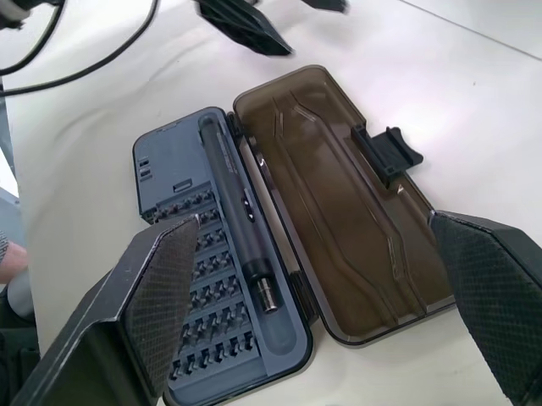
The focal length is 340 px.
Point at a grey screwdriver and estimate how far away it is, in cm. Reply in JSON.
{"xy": [257, 268], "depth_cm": 18.4}
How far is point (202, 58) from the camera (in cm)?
33.1
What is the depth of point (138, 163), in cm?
25.4
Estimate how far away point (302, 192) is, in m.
0.221
